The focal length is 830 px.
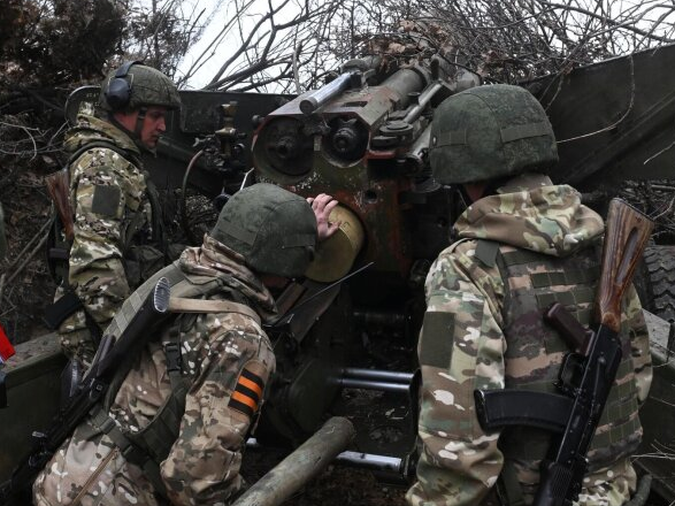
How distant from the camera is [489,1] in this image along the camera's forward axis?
5893 mm

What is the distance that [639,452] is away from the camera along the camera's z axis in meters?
3.86

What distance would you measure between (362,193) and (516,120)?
152 centimetres

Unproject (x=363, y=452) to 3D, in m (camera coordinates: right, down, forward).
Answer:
(0.14, 1.06, 4.41)

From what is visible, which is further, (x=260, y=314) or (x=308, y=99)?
(x=308, y=99)

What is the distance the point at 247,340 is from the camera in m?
2.72

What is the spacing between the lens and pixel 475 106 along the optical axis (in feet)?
9.48

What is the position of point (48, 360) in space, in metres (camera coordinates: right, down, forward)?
(-1.59, 0.59, 4.48)

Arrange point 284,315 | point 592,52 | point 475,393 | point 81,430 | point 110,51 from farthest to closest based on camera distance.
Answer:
point 110,51, point 592,52, point 284,315, point 81,430, point 475,393

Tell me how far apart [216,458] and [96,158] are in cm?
224

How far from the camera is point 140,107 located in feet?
15.1

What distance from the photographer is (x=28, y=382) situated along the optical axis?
4386 millimetres

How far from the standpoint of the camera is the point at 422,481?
256 centimetres

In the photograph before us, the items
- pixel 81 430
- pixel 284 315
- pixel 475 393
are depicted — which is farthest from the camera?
pixel 284 315

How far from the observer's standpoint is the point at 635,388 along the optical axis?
2.90m

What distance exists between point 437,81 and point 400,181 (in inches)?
44.7

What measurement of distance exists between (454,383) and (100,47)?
4.97 m

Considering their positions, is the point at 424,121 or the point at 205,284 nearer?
the point at 205,284

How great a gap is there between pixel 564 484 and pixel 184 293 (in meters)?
1.36

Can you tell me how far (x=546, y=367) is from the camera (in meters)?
2.61

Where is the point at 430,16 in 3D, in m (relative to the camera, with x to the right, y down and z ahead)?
(0.71, -1.82, 6.42)

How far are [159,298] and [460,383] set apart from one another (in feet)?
3.27

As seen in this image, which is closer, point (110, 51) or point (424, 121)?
point (424, 121)
